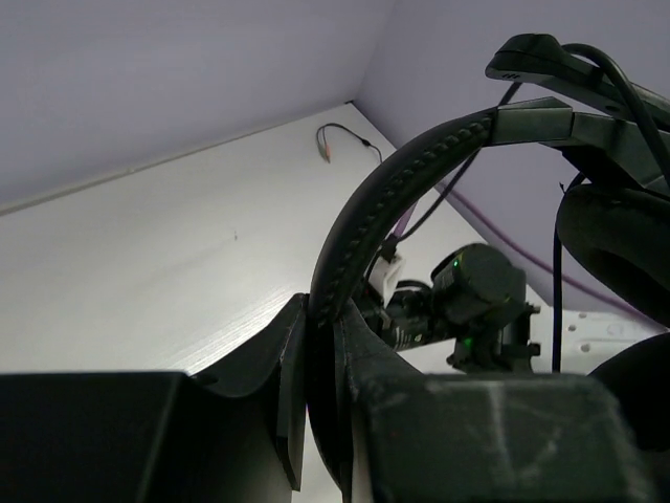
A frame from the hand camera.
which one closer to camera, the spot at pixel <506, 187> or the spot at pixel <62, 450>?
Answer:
The spot at pixel <62, 450>.
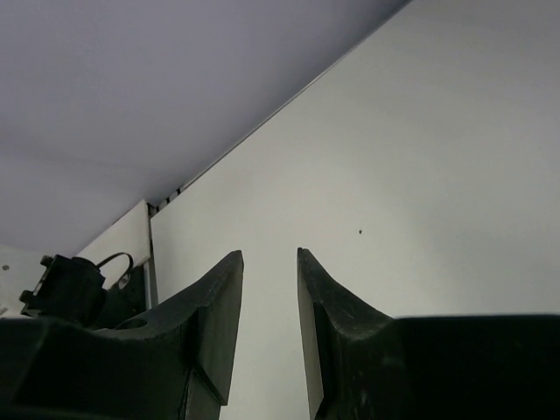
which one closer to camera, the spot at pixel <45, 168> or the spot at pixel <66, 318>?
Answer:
The spot at pixel <66, 318>.
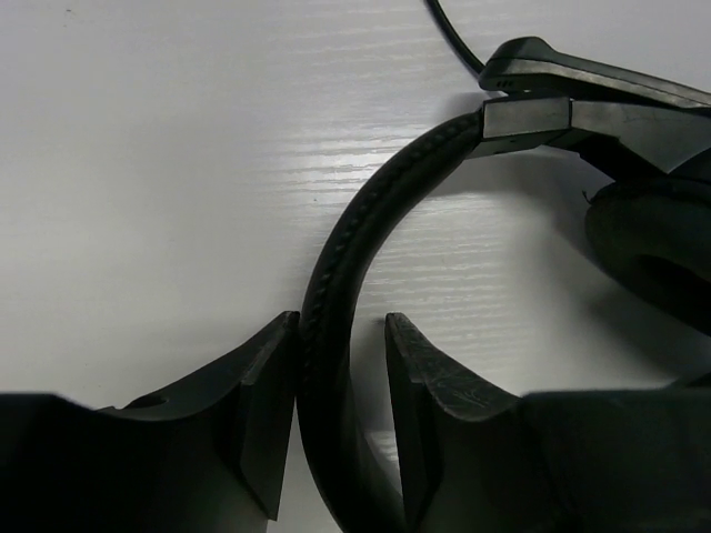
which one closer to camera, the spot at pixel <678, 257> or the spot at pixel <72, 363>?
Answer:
The spot at pixel <678, 257>.
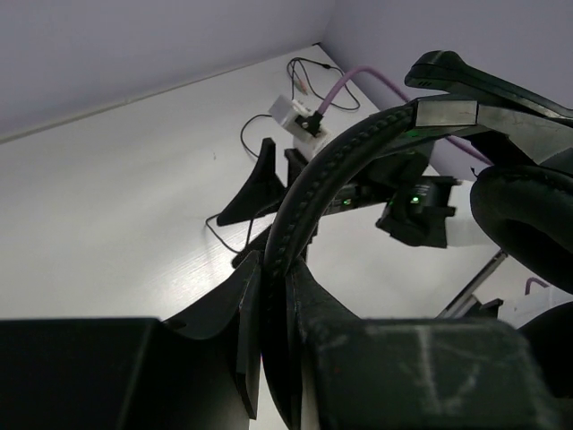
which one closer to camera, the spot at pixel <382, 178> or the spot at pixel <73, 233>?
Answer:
The spot at pixel <382, 178>.
